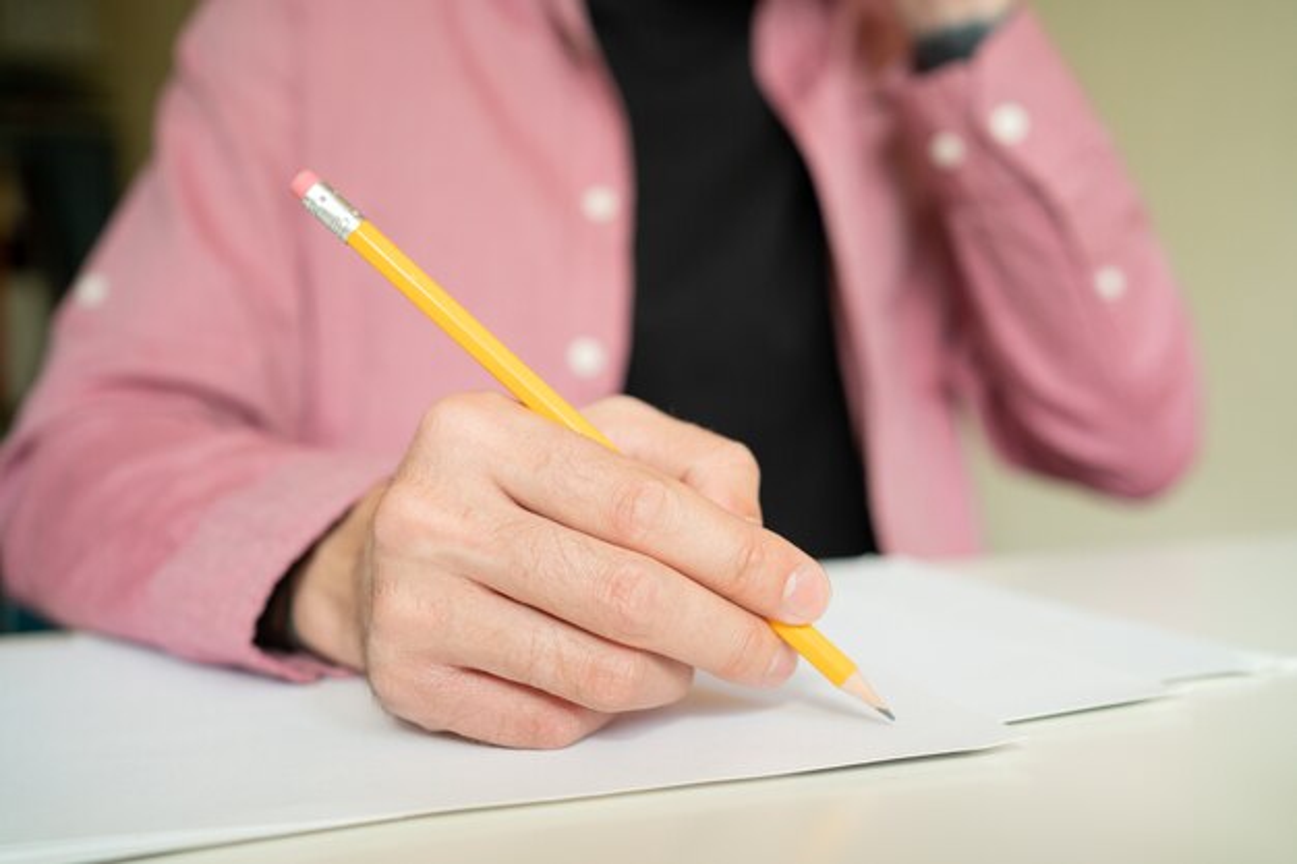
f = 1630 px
Along its longest axis, the pencil near x=525, y=386 measures 7 inches.
The distance from the camera to the pencil near x=525, y=386 comes out to 14 inches.
